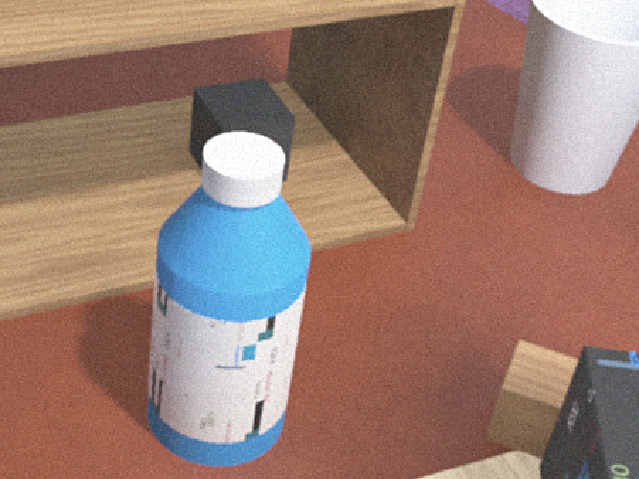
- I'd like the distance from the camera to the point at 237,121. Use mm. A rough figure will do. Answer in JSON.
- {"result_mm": 628}
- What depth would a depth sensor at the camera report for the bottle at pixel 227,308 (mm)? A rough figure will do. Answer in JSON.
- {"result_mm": 449}
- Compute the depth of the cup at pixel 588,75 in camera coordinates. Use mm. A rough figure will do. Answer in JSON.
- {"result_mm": 640}
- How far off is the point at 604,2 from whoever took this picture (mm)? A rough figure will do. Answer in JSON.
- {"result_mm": 695}
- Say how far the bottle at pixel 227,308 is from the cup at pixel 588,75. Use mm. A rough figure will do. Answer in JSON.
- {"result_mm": 284}
